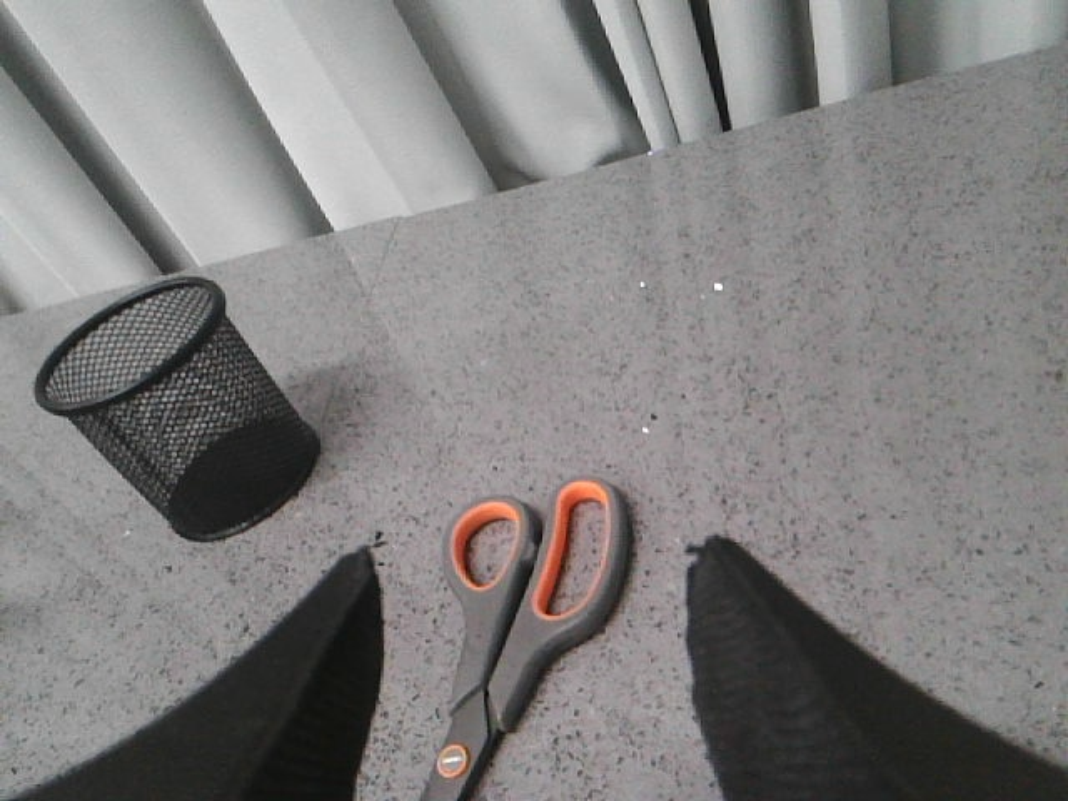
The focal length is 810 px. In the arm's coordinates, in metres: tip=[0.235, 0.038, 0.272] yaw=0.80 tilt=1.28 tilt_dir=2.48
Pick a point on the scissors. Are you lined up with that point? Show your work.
Scissors: pixel (524, 616)
Where the gripper would land if lowered vertically: below the picture
Offset right in the picture ≈ -0.059 m
Offset up in the picture ≈ 0.106 m
Picture right, in the arm's axes = (cos(yaw), sin(yaw)) = (cos(0.80), sin(0.80)) = (0.697, 0.717)
Picture up, in the arm's axes = (-sin(yaw), cos(yaw)) = (-0.717, 0.697)
Move = offset right · picture right + offset up · picture up = -0.059 · (0.697, 0.717) + 0.106 · (-0.717, 0.697) = (-0.117, 0.032) m
New position = tip + move = (0.235, 0.038) + (-0.117, 0.032) = (0.118, 0.070) m
Distance to move = √((-0.117)² + 0.032²) = 0.121 m
Lined up (within 0.02 m)? 0.121 ≥ 0.02, so no
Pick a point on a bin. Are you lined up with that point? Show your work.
Bin: pixel (177, 409)
Where the gripper would land if lowered vertically: below the picture
Offset right in the picture ≈ -0.187 m
Offset up in the picture ≈ 0.196 m
Picture right, in the arm's axes = (cos(yaw), sin(yaw)) = (cos(0.80), sin(0.80)) = (0.697, 0.717)
Picture up, in the arm's axes = (-sin(yaw), cos(yaw)) = (-0.717, 0.697)
Move = offset right · picture right + offset up · picture up = -0.187 · (0.697, 0.717) + 0.196 · (-0.717, 0.697) = (-0.271, 0.003) m
New position = tip + move = (0.235, 0.038) + (-0.271, 0.003) = (-0.036, 0.041) m
Distance to move = √((-0.271)² + 0.003²) = 0.271 m
Lined up (within 0.02 m)? 0.271 ≥ 0.02, so no
